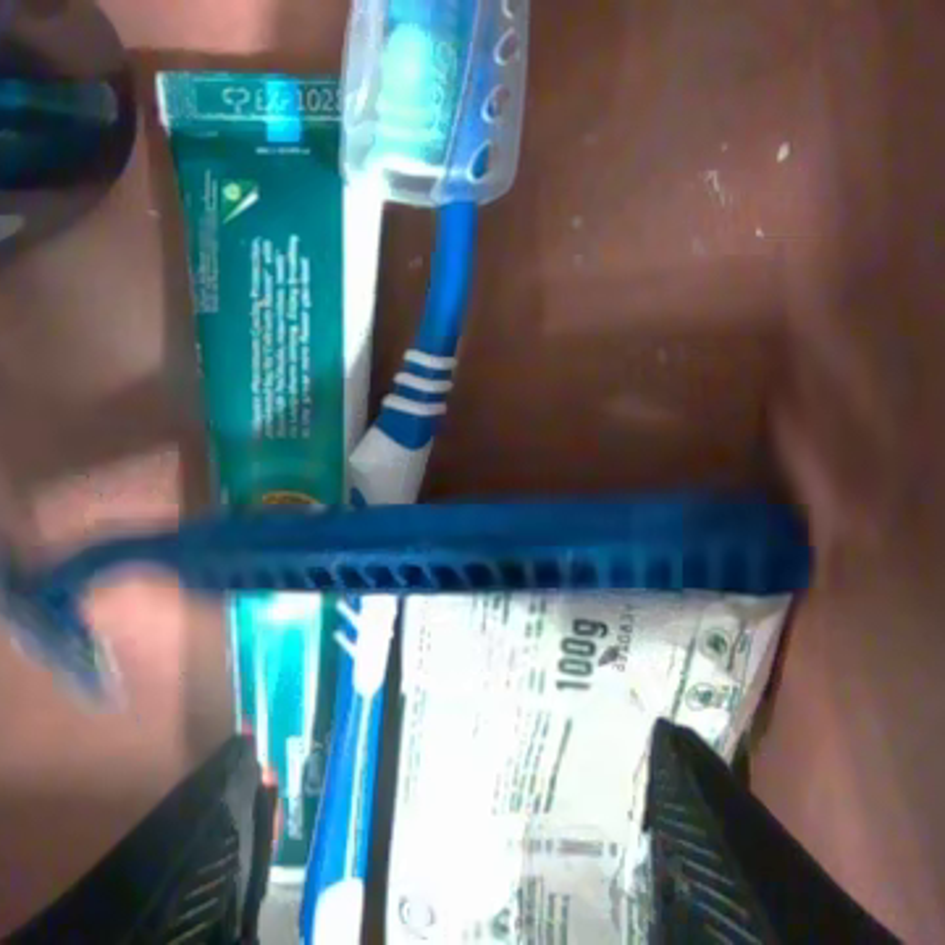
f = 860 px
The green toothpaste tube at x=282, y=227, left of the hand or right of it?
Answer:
Left.
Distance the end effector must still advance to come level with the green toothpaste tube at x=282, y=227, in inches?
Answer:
2.4 in.
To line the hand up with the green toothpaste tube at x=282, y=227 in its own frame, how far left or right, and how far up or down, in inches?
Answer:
0.9 in to the left / 2.0 in up.
